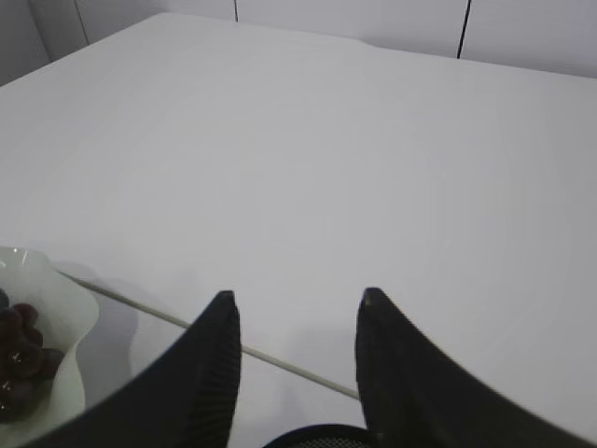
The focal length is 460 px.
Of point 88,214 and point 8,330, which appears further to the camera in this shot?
point 88,214

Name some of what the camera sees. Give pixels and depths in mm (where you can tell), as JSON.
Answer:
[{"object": "black mesh pen holder", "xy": [317, 437]}, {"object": "pale plate", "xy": [70, 327], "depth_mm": 289}]

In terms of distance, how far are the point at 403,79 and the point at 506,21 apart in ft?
0.54

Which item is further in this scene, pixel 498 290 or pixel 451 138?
pixel 451 138

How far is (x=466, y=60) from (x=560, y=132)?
21.5 cm

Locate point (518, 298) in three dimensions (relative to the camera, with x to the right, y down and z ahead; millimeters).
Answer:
(161, 67, 341)

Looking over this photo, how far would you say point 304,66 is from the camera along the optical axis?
0.68 metres

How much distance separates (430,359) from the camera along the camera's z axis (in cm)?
8.3

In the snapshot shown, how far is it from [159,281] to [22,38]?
3.202 ft

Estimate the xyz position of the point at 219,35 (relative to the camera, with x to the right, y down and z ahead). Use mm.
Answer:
(-138, -295, 789)

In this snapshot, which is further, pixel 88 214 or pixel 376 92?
pixel 376 92

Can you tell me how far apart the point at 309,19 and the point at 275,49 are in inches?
3.66

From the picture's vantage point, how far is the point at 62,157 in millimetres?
506

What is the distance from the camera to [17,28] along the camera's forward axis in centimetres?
103.9

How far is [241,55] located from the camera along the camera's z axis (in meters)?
0.72

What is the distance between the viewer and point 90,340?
32.2cm

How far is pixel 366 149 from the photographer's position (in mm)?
501

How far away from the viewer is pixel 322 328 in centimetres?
32.5
